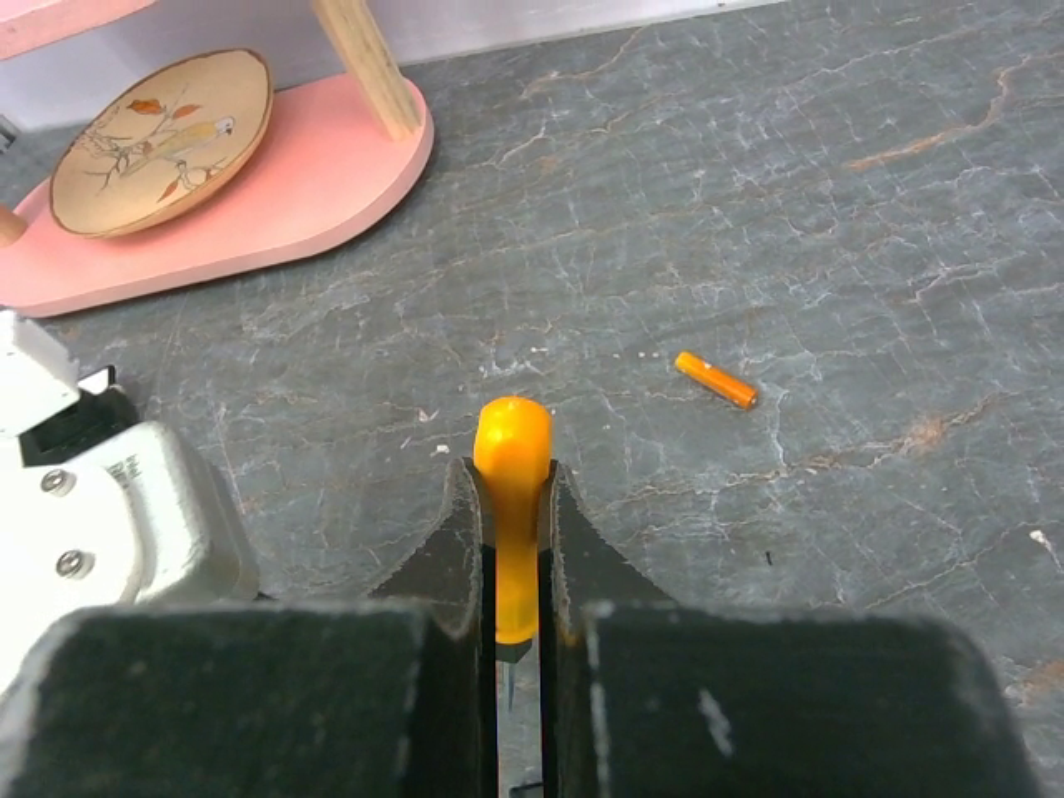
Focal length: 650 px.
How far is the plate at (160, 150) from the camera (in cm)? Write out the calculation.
Real size ≈ 19.2 cm
Opposite edges: (52, 211), (272, 83)
Size in the image = sqrt((272 - 52)^2 + (211 - 83)^2) = 255 px
Distance = focal length * real size / size in the image = 650 * 19.2 / 255 = 48.9 cm
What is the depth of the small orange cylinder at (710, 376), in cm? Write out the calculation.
Real size ≈ 4.4 cm
Opposite edges: (678, 358), (756, 402)
Size in the image = sqrt((756 - 678)^2 + (402 - 358)^2) = 90 px
Distance = focal length * real size / size in the image = 650 * 4.4 / 90 = 31.8 cm
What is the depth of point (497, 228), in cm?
41.9
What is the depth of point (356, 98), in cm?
48.8
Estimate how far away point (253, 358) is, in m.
0.426
